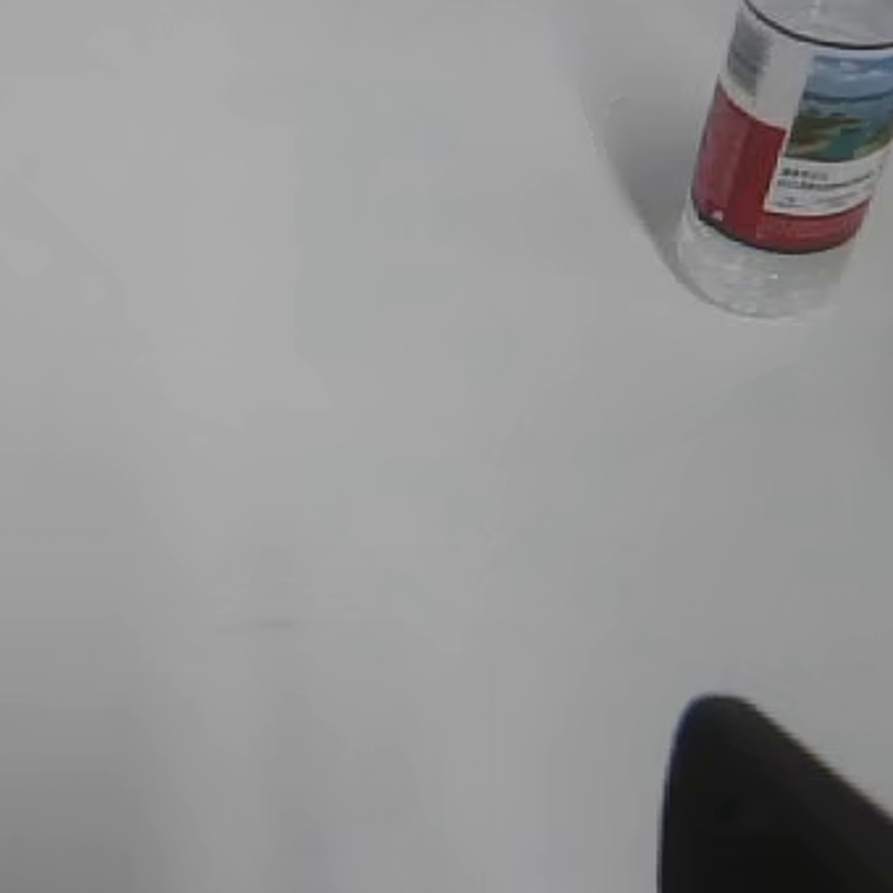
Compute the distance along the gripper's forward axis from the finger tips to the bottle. 32.9cm.
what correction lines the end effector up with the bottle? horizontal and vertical 16.2cm to the right, 1.9cm up.
